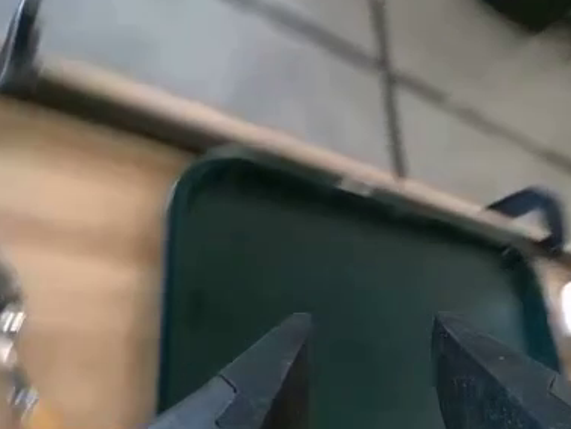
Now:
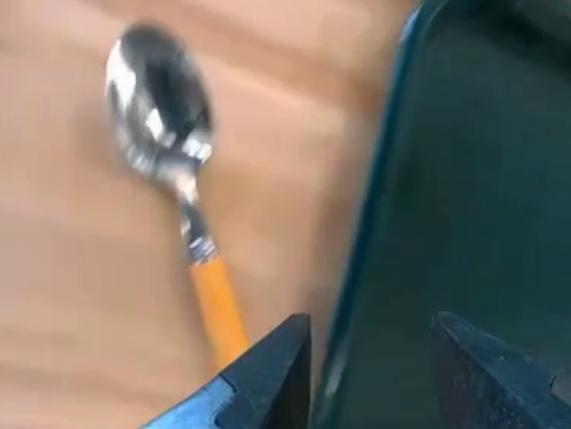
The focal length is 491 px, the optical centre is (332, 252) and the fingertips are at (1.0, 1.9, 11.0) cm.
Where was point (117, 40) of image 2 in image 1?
out of view
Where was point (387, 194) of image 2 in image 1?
[179, 321]
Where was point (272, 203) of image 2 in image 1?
[84, 353]
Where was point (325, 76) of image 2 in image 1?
[114, 244]
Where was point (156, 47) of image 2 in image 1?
out of view
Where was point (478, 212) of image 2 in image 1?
[258, 319]
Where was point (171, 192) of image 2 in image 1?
out of view
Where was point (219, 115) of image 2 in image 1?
[26, 292]
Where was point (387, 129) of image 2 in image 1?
[168, 269]
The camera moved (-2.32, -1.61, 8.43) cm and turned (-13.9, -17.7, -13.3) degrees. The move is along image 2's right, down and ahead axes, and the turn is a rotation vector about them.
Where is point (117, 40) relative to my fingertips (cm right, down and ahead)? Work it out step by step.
Same point in image 1: out of view, so can't triangulate
Depth by eye ≈ 20.2 cm
Right of the camera ≈ -9.0 cm
Down from the camera ≈ -8.8 cm
From the fingertips = (right, down, depth) - fingertips = (-9.0, -8.8, 20.2) - (1.0, 1.9, 11.0) = (-10.0, -10.7, 9.2) cm
Is that point where the fingertips would close? no
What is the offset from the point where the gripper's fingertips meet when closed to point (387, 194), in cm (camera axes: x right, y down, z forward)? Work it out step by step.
Same point in image 1: (179, 321)
Lens distortion: small
Corrected for the turn = (179, 321) rotated by (13.9, 17.7, 13.3) degrees = (337, 183)
Parallax in x = 337 - 387 = -50 px
Pixels from centre = 337 - 332 = 5 px
Depth = (focal length × move right - pixels from centre × move ahead) / parallax = (491 × (-2.32) - 5 × 8.43) / (-50) = (-1139.12 - 42.15) / (-50) = -1181.27 / (-50) = 23.6 cm
Right of the camera = (x - centre x) × depth / focal length = (387 - 332) × 23.6 / 491 = 2.6 cm
Down from the camera = (y - centre y) × depth / focal length = (194 - 252) × 23.6 / 491 = -2.8 cm
From the fingertips = (right, down, depth) - fingertips = (2.6, -2.8, 23.6) - (1.0, 1.9, 11.0) = (1.6, -4.7, 12.6) cm
Is that point where the fingertips would close? no
